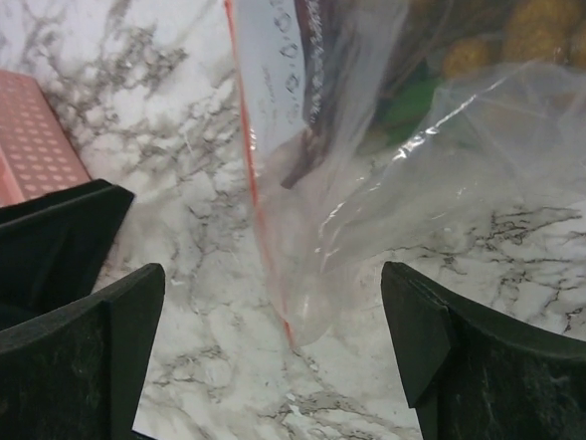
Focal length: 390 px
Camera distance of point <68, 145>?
0.464 metres.
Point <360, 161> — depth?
0.254 metres.
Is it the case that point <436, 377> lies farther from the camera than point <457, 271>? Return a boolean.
False
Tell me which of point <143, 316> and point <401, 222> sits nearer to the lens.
Point <143, 316>.
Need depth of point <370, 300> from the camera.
0.259 metres.
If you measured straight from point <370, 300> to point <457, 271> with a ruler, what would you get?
0.060 metres.
